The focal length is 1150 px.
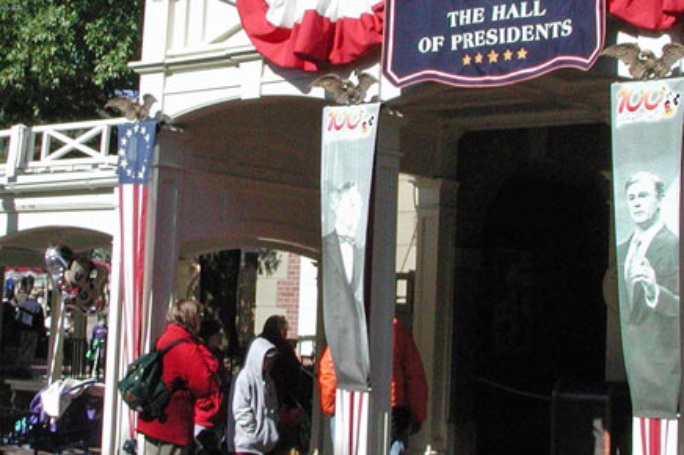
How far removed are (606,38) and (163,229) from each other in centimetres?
452

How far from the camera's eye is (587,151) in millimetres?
12030

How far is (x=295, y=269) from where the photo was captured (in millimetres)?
15235

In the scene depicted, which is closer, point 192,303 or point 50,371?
point 192,303

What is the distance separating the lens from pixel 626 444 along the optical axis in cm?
1064

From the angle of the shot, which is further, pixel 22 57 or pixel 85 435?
pixel 22 57

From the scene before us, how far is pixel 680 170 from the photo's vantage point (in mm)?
7024

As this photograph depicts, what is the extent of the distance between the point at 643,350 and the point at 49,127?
9874 millimetres

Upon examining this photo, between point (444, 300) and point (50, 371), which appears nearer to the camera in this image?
point (444, 300)

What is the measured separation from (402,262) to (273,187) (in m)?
2.29

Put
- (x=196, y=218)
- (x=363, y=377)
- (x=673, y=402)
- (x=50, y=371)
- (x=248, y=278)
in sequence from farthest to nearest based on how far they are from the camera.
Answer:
(x=248, y=278), (x=50, y=371), (x=196, y=218), (x=363, y=377), (x=673, y=402)

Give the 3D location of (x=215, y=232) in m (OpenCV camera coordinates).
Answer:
(-1.20, 0.05, 10.97)

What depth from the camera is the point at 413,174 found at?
1245 cm

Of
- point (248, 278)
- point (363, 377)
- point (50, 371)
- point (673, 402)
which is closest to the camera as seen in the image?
point (673, 402)

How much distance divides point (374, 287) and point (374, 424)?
1003mm

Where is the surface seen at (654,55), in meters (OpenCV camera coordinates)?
(1.99, -1.09, 7.27)

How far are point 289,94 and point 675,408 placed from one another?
397cm

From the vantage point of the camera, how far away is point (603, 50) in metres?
7.41

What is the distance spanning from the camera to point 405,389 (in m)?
9.42

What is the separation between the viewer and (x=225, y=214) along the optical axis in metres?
11.1

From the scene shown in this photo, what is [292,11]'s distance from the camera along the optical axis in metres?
8.98

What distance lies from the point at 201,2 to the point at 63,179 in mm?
4870

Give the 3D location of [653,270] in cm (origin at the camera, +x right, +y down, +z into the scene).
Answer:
(192, 27, 707)
